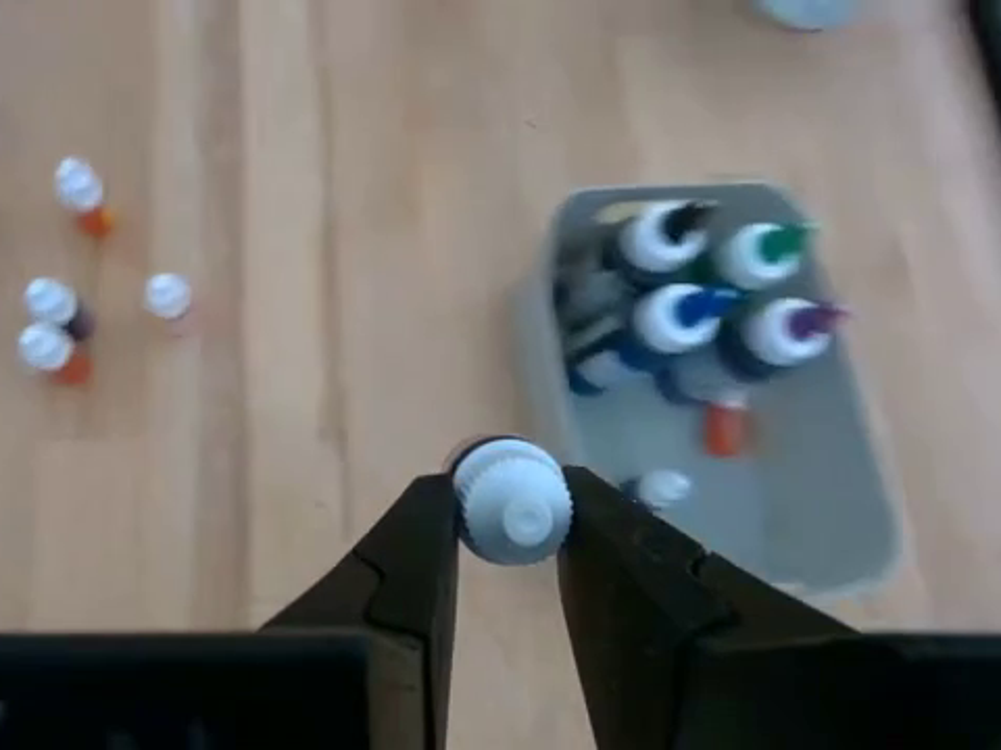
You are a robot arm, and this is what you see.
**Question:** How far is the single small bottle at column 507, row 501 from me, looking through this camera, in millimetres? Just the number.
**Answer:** 88

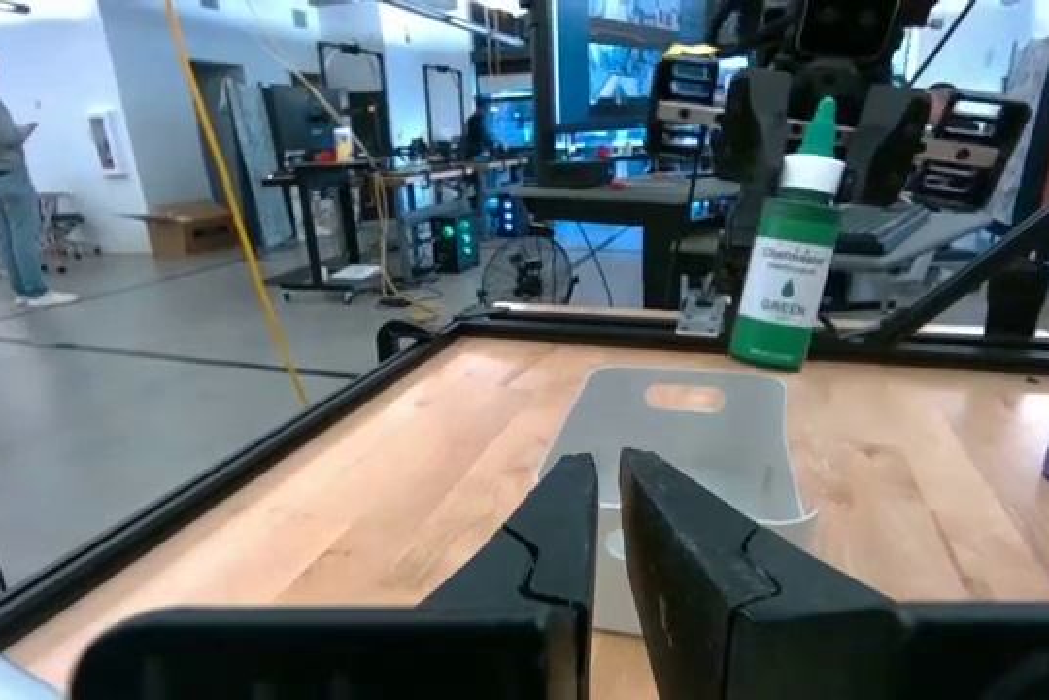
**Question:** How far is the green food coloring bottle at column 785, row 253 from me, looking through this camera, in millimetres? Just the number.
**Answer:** 275

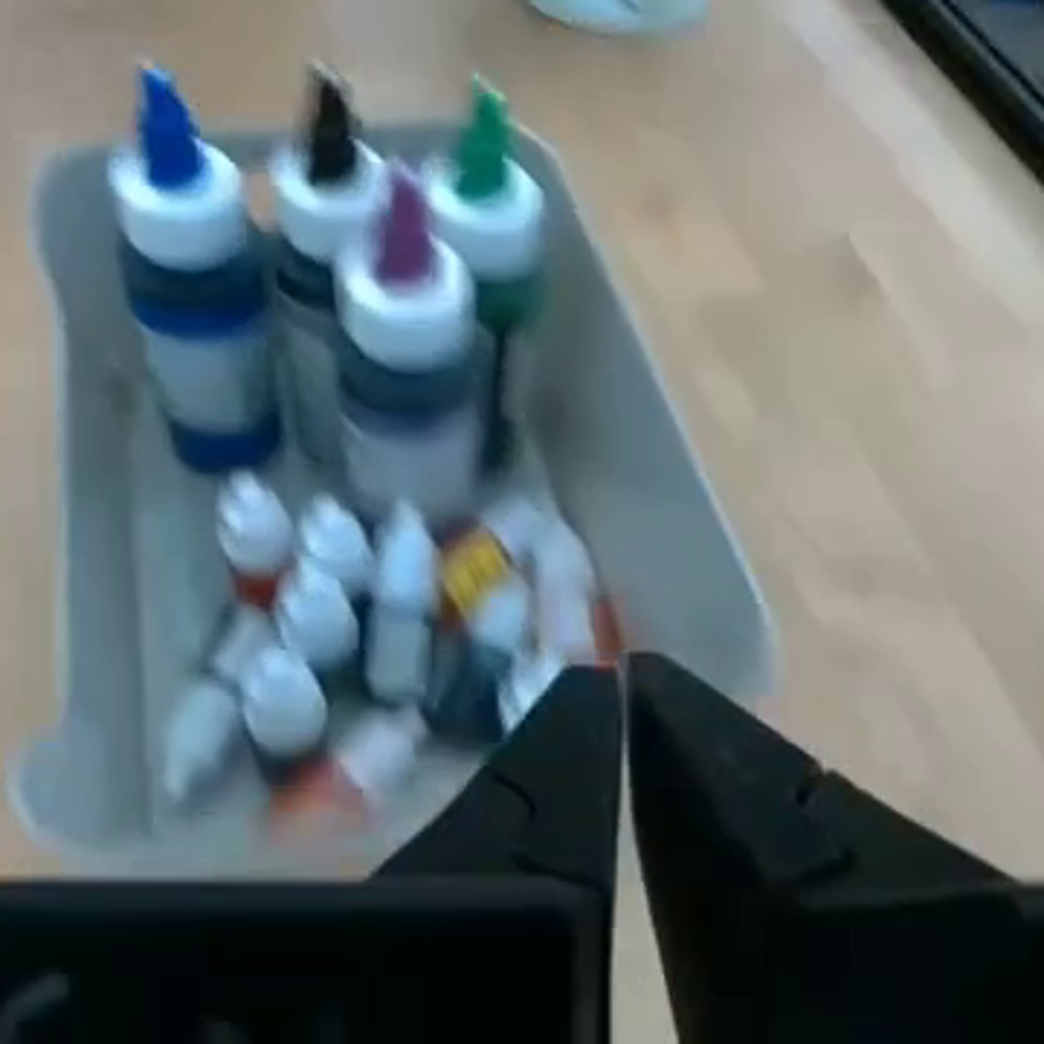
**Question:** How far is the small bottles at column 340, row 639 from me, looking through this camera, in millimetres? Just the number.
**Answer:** 226

